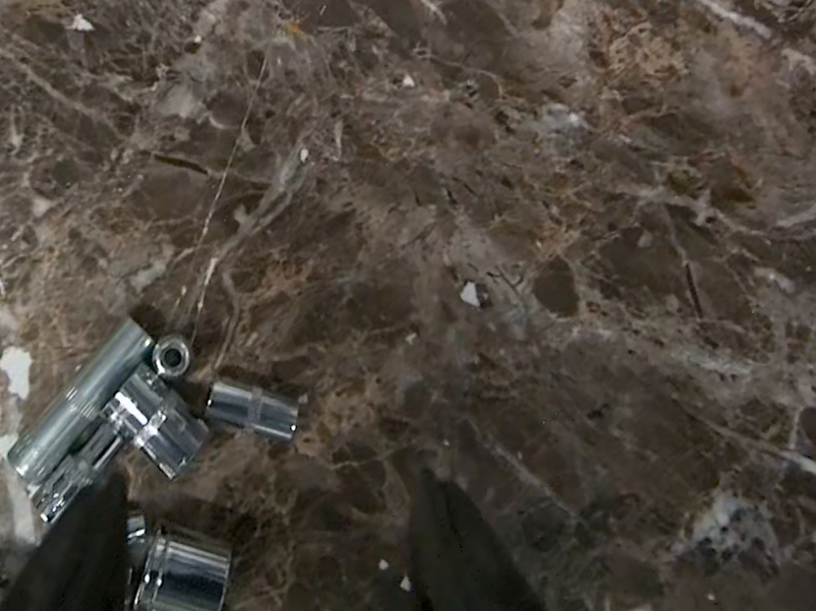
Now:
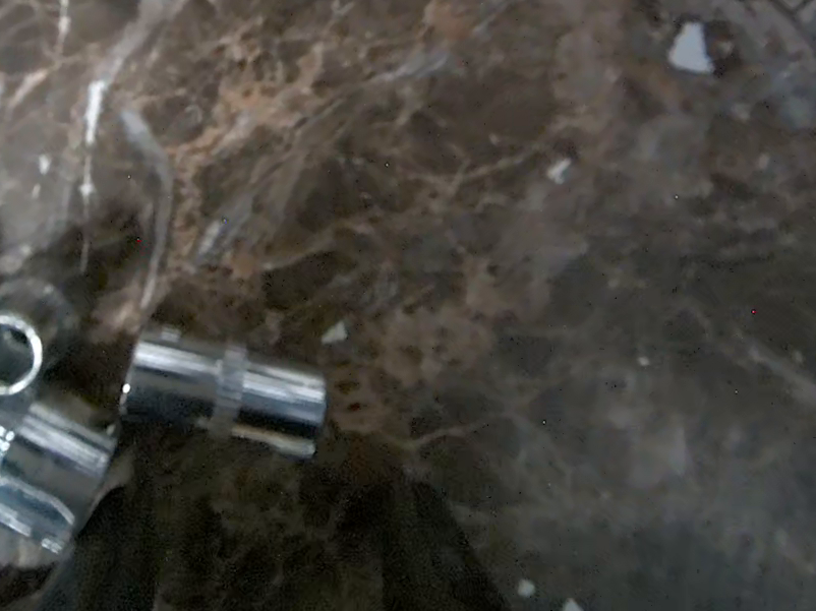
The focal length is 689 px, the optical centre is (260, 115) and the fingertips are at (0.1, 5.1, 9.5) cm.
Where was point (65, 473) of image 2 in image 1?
[178, 431]
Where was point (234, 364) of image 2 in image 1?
[257, 399]
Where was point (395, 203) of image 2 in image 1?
[336, 339]
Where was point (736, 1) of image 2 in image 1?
[489, 276]
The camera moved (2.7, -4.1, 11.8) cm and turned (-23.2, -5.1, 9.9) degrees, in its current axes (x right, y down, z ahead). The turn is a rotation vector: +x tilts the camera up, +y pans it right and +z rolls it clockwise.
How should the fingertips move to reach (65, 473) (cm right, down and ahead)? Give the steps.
Same point in image 1: (178, 431)
Lens distortion: small
Without the rotation = (178, 431) rotated by (23.2, 5.1, -9.9) degrees = (272, 136)
Shift in y = 136 - 473 = -337 px
Pixels from centre = 136 - 115 = 21 px
Depth = (focal length * move down - pixels from centre * move ahead) / shift = (689 * (-4.1) - 21 * 11.8) / (-337) = (-2824.9 - 247.8) / (-337) = -3072.7 / (-337) = 9.1 cm
Right of the camera: about -2.6 cm
Down from the camera: about 4.4 cm
Offset = (right, down, depth) - fingertips = (-2.6, 4.4, 9.1) - (0.1, 5.1, 9.5) = (-2.7, -0.7, -0.4) cm
If I closed now, would that point be between the fingertips? maybe
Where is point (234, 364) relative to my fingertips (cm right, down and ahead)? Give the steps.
Same point in image 1: (257, 399)
Lens distortion: small
Without the rotation = (257, 399) rotated by (23.2, 5.1, -9.9) degrees = (339, 99)
Shift in y = 99 - 364 = -265 px
Pixels from centre = 99 - 115 = -16 px
Depth = (focal length * move down - pixels from centre * move ahead) / shift = (689 * (-4.1) - (-16) * 11.8) / (-265) = (-2824.9 - (-188.8)) / (-265) = -2636.1 / (-265) = 9.9 cm
Right of the camera: about -0.4 cm
Down from the camera: about 3.4 cm
Offset = (right, down, depth) - fingertips = (-0.4, 3.4, 9.9) - (0.1, 5.1, 9.5) = (-0.5, -1.7, 0.4) cm
If I closed now, would that point be between the fingertips? maybe
